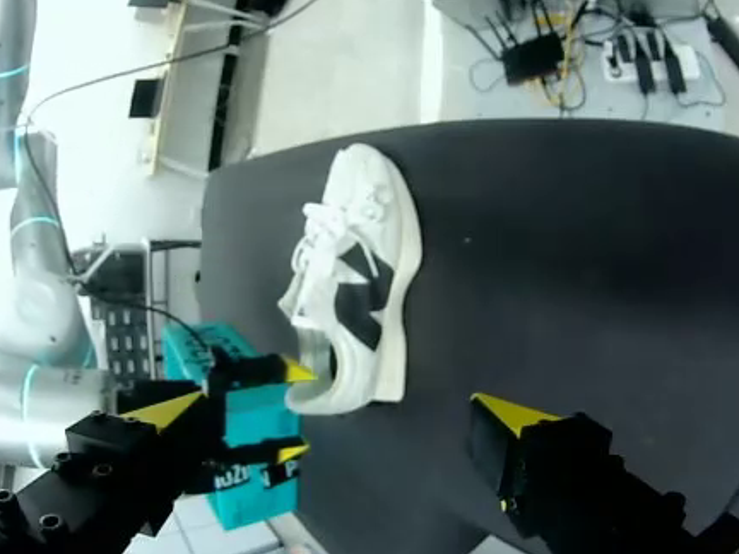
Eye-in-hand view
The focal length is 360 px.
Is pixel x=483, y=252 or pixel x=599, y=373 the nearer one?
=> pixel x=599, y=373
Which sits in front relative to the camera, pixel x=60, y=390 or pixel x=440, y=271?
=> pixel x=60, y=390
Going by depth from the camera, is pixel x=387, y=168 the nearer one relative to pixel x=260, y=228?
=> yes
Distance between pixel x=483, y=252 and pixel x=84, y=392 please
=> 36.4 cm
